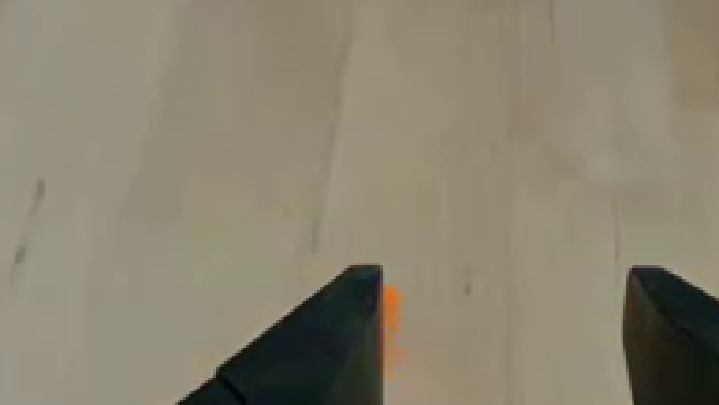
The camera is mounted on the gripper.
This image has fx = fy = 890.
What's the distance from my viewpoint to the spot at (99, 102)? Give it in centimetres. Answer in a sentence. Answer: The spot at (99, 102) is at a depth of 23.8 centimetres.
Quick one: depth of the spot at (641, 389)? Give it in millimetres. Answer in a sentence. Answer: Measured from the camera, the spot at (641, 389) is 99 millimetres away.
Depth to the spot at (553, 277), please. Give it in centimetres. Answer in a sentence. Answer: In this image, the depth of the spot at (553, 277) is roughly 22.7 centimetres.
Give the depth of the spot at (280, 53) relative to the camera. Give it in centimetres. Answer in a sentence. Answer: The spot at (280, 53) has a depth from the camera of 25.3 centimetres.
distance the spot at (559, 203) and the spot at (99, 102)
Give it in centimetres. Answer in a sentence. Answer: The real-world distance between the spot at (559, 203) and the spot at (99, 102) is approximately 12.6 centimetres.
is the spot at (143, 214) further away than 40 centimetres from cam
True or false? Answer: false
